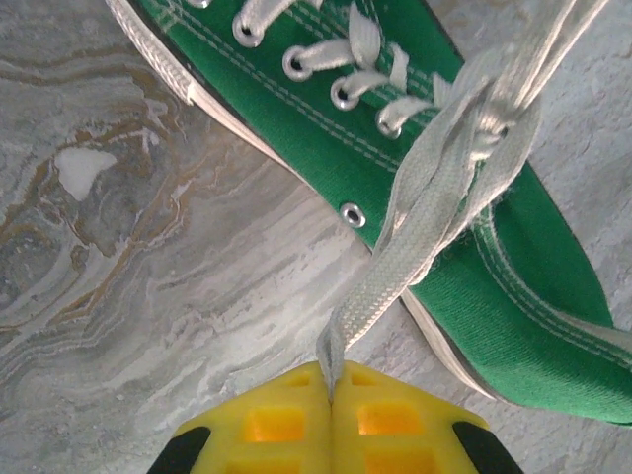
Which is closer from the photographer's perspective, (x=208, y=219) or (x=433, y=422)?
(x=433, y=422)

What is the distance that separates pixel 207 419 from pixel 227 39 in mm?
103

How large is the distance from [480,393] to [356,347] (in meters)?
0.060

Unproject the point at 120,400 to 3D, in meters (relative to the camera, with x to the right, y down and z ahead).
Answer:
(-0.079, 0.064, 0.151)

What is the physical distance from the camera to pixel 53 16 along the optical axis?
0.143 metres

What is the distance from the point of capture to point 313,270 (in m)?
0.158

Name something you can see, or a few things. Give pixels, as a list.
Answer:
- flat white lace [415, 227]

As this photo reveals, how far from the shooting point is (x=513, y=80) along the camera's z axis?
0.279ft

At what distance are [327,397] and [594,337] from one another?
0.312ft

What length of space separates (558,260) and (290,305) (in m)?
0.100

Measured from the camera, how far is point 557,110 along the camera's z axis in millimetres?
169

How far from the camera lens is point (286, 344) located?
0.158 metres

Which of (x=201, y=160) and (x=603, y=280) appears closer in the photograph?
(x=201, y=160)

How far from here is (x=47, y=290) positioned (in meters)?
0.146

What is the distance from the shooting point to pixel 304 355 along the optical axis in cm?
15.9

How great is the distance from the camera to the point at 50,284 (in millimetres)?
146

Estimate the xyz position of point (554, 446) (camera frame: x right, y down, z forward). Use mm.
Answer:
(106, 95, 174)

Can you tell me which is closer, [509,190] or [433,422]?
[433,422]
